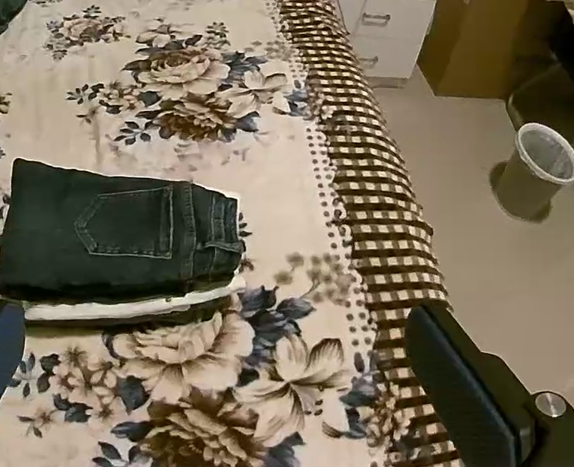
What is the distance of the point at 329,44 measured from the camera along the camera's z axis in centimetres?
104.0

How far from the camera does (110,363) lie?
0.56 m

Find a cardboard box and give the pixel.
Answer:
(481, 27)

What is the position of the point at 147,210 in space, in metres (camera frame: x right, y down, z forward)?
(-0.175, -0.028, 0.571)

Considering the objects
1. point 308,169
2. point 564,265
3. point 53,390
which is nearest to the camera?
point 53,390

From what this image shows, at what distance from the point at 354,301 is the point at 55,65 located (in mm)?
781

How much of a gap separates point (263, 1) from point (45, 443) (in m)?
1.11

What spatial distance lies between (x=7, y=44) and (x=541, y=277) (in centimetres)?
169.2

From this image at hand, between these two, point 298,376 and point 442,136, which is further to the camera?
point 442,136

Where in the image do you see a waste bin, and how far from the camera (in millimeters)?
[539, 171], 1290 millimeters

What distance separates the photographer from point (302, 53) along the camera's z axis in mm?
998

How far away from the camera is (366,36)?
1517mm

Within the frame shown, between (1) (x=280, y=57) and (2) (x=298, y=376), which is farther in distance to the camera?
(1) (x=280, y=57)

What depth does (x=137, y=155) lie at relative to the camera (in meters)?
0.77

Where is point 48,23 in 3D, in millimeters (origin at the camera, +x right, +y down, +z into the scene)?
(-582, -510, 955)

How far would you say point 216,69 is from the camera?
0.93m

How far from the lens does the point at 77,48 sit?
913 millimetres

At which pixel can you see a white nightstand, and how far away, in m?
(376, 10), 1.424 m

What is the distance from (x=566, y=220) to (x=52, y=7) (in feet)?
6.04

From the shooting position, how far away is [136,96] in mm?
849
